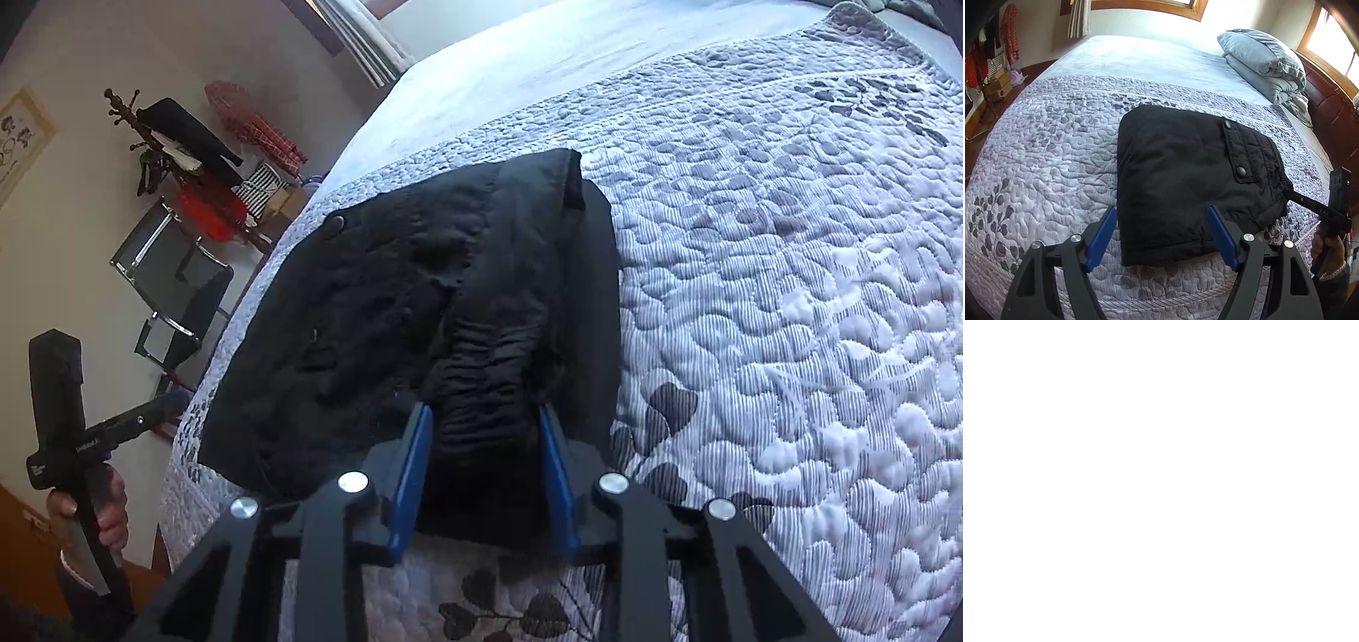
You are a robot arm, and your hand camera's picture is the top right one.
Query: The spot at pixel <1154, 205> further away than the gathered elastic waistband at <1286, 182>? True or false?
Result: false
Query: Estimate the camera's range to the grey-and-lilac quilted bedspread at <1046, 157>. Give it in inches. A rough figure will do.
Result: 8in
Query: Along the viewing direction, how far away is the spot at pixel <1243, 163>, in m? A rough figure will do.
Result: 0.20m
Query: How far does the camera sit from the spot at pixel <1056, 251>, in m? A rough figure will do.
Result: 0.06m
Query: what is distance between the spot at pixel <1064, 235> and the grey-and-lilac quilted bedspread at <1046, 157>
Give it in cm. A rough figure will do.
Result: 14cm
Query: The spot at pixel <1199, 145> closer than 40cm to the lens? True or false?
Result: true
